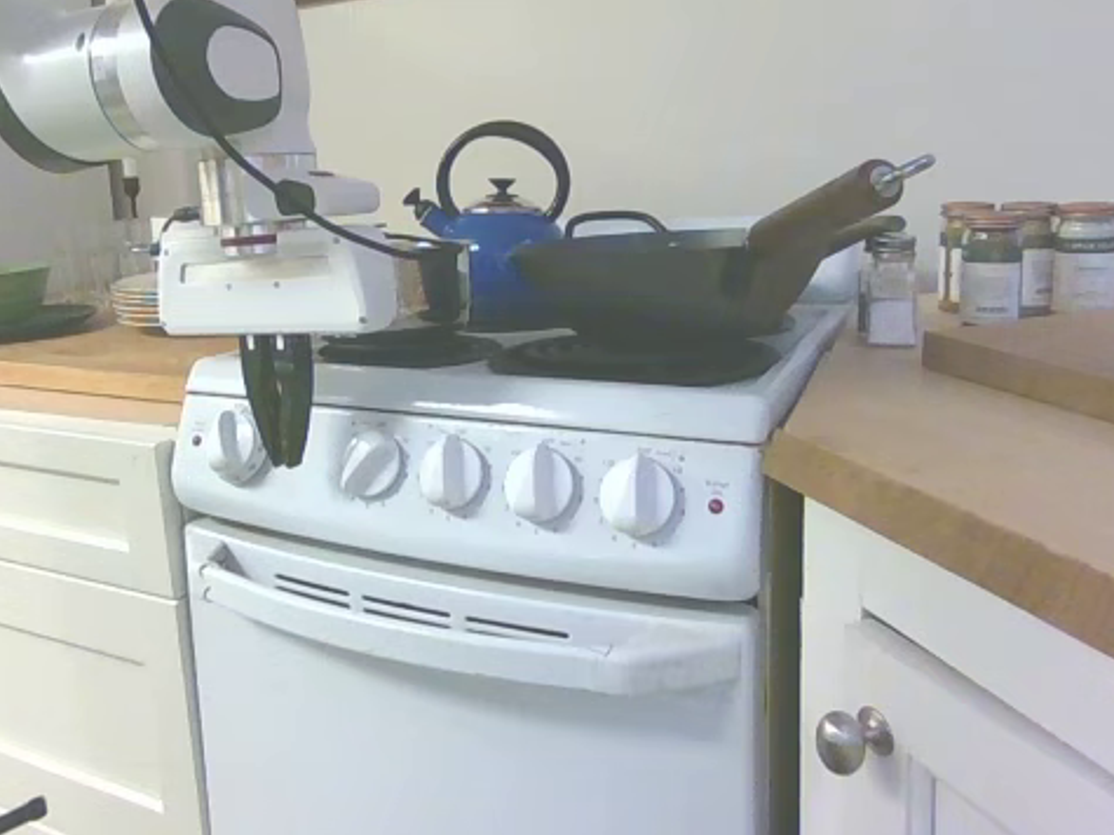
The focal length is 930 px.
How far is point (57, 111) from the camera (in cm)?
56.7
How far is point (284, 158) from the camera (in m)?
0.639
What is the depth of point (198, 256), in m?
0.687
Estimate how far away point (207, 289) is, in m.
0.686
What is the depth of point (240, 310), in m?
0.672
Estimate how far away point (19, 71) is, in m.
0.569
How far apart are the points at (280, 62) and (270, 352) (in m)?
0.205
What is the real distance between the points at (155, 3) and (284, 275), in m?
0.197
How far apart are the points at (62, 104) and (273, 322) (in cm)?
19.7
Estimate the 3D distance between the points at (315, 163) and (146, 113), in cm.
14.1
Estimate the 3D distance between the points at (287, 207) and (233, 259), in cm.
7.9
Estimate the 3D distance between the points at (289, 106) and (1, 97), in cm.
17.8
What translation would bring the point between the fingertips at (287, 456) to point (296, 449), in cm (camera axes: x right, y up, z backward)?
0.8, 0.6, 0.7
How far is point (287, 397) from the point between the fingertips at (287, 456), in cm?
5.0
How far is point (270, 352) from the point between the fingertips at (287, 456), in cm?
8.0
